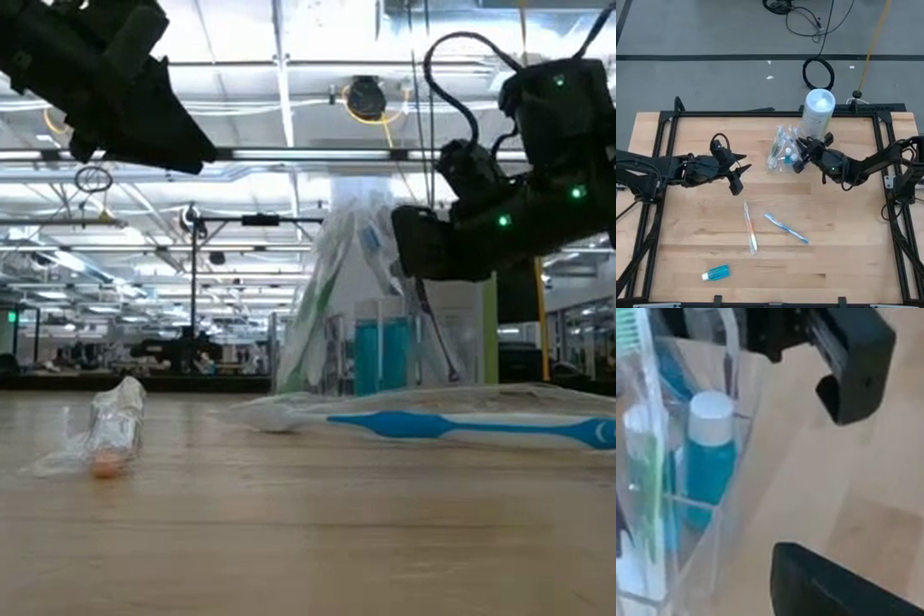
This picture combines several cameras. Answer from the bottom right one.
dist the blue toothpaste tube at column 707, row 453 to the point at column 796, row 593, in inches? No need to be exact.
8 inches
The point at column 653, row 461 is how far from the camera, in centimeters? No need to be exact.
25 centimeters
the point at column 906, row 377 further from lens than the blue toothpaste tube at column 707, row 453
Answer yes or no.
yes
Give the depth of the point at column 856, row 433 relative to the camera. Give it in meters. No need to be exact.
0.44 meters
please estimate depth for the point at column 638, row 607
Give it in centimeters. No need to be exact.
27 centimeters
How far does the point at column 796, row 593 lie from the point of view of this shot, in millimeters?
96 millimeters
